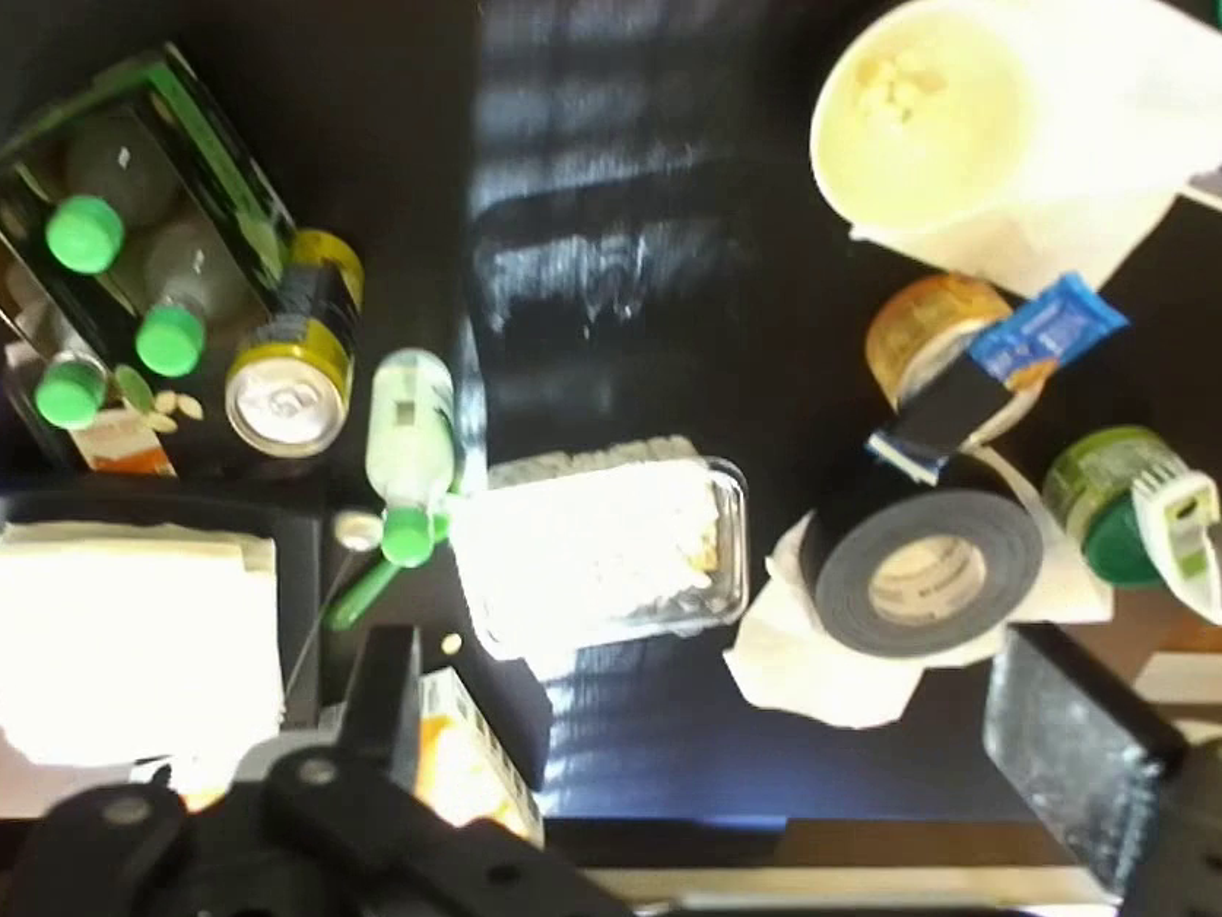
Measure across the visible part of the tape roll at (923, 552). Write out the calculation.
Actual span ≈ 15.9 cm
Edges: (799, 553), (1043, 560)
Span in pixels = √((1043 - 799)² + (560 - 553)²) = 244 px
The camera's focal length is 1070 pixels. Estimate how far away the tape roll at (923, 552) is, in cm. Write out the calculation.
Distance = focal length · actual span / span in pixels = 1070 · 15.9 / 244 = 69.7 cm
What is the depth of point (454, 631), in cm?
81.1
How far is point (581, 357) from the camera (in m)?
0.668
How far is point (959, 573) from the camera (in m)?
0.734
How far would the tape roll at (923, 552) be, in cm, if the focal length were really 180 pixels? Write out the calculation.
Distance = focal length · actual span / span in pixels = 180 · 15.9 / 244 = 11.7 cm
